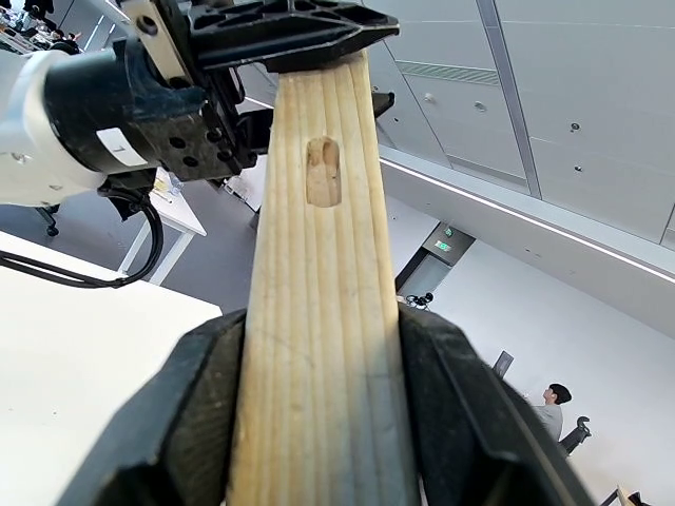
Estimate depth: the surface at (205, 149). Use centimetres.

The distance from the camera to the surface at (205, 149) comes out to 13.7 centimetres.

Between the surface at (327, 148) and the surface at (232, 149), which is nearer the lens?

Between the surface at (232, 149) and the surface at (327, 148), the lens is nearest to the surface at (327, 148).

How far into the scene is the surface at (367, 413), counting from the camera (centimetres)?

The depth of the surface at (367, 413) is 7.4 centimetres.

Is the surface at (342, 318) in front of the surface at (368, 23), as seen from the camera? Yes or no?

Yes.

